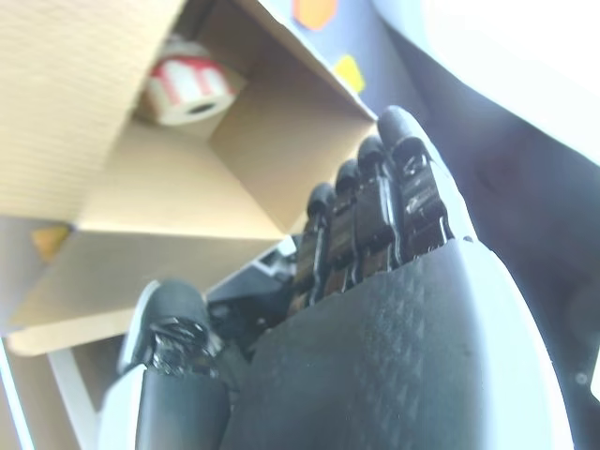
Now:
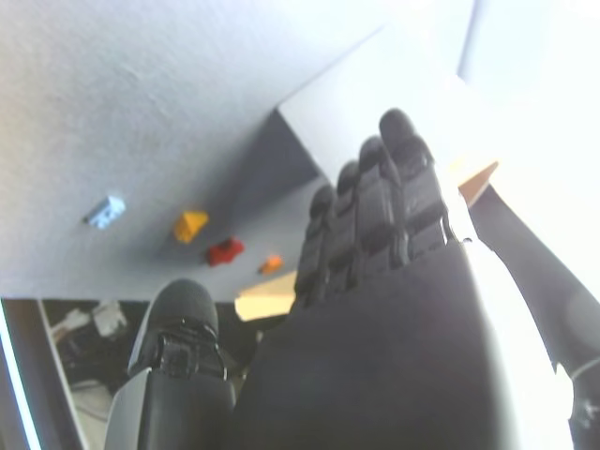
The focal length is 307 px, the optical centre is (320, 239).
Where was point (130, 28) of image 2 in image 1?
out of view
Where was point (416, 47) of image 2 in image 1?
out of view
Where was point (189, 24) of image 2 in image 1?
out of view
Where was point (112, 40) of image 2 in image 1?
out of view
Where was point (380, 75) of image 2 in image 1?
out of view
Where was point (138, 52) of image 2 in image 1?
out of view
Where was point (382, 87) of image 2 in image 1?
out of view
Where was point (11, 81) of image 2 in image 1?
out of view
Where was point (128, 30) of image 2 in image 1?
out of view
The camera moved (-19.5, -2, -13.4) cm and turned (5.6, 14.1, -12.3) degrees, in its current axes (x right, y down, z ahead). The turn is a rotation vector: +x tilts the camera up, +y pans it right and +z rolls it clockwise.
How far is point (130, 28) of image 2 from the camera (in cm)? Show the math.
Match in image 1: out of view, so can't triangulate
Estimated depth ≈ 18.6 cm
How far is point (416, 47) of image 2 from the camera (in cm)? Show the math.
Match in image 1: out of view, so can't triangulate
Estimated depth ≈ 28.4 cm
